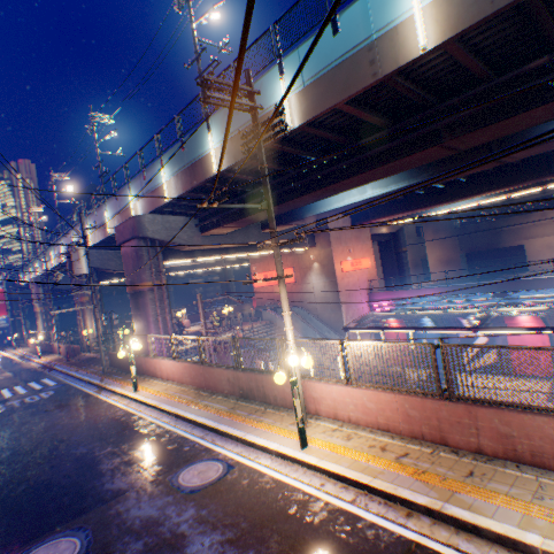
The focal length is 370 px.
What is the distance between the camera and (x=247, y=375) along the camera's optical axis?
1300 centimetres

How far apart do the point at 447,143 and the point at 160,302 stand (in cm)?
1812

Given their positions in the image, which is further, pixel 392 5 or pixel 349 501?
pixel 392 5

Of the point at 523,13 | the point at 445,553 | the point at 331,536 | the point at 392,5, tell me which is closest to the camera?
the point at 445,553

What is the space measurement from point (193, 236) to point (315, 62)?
1498cm

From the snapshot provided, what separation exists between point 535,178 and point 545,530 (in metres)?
25.6

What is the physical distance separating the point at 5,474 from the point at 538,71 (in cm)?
1931

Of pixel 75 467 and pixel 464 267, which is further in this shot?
pixel 464 267

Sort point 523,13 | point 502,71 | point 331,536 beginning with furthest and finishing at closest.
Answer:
1. point 502,71
2. point 523,13
3. point 331,536

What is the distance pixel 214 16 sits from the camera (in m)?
18.9

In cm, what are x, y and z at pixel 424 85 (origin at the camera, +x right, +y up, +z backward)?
(480, 623, -1187)

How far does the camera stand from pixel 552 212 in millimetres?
41484

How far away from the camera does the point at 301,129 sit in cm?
1330

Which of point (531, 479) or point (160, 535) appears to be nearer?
point (531, 479)

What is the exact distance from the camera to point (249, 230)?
27.9 m

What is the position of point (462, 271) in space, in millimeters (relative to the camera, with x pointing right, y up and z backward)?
(25061, 750, -49808)

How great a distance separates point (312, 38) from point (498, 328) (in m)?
13.5

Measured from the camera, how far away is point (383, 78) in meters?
10.5

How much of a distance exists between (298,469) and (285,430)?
175 centimetres

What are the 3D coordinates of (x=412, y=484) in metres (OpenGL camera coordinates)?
(2.50, -3.83, -6.88)

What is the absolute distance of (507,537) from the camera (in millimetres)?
5365

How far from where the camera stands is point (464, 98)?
11756 mm

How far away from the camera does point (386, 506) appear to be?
6.68 metres
